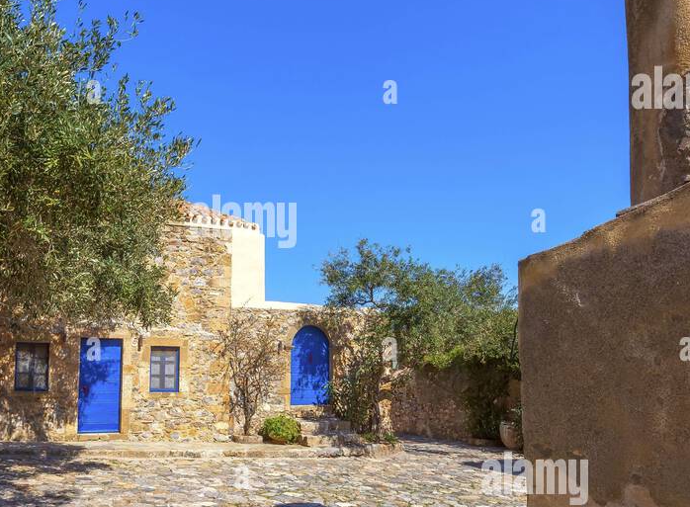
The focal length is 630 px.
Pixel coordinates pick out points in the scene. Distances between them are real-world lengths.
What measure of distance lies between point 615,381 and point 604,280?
29.7 inches

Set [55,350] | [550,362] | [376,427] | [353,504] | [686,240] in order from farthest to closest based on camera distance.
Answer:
[376,427] → [55,350] → [353,504] → [550,362] → [686,240]

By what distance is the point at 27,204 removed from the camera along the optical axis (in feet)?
19.6

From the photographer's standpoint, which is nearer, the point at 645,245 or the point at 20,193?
the point at 645,245

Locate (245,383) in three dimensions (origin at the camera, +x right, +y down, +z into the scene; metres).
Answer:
(-2.99, 3.86, 18.11)

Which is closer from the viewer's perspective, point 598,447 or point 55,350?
point 598,447

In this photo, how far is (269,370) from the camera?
1860cm

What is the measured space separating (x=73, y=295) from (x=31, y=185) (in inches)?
243

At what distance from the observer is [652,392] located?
4680 mm

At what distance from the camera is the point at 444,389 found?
845 inches

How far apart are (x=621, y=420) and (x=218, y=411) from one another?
45.3ft

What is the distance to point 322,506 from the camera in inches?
383

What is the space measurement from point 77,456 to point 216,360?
490 cm

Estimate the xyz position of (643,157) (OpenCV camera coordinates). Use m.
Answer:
(2.30, -0.75, 5.45)

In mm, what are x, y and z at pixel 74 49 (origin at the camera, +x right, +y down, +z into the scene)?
(-3479, -2616, 7630)

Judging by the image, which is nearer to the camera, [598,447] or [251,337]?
[598,447]

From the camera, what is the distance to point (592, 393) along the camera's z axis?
5.06m

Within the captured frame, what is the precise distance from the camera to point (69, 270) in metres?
10.8

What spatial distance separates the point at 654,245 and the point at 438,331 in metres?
15.6

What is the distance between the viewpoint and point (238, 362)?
18.1m

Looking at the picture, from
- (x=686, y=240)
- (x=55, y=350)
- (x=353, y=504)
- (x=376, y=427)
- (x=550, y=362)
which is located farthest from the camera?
(x=376, y=427)

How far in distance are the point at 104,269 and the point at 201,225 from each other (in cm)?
553

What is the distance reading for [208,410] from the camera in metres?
17.0
